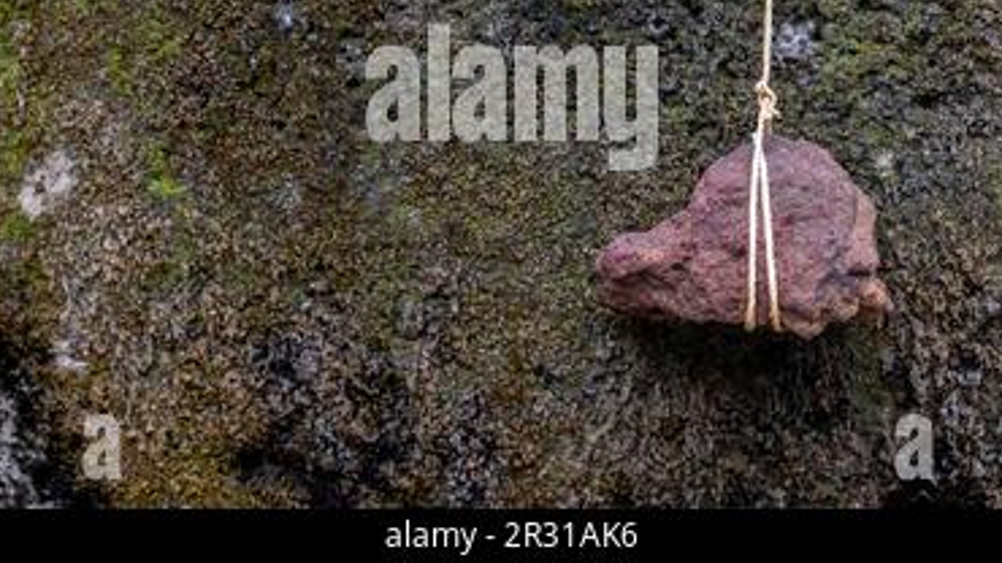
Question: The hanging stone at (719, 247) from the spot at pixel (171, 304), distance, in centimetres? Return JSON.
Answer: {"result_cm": 29.5}

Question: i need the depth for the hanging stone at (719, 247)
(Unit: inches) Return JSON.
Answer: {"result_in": 41.7}

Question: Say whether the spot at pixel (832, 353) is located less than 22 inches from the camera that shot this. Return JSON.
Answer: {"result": false}

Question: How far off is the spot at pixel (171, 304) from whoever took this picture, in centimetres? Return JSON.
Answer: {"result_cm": 112.4}

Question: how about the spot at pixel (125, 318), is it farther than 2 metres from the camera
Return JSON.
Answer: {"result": false}

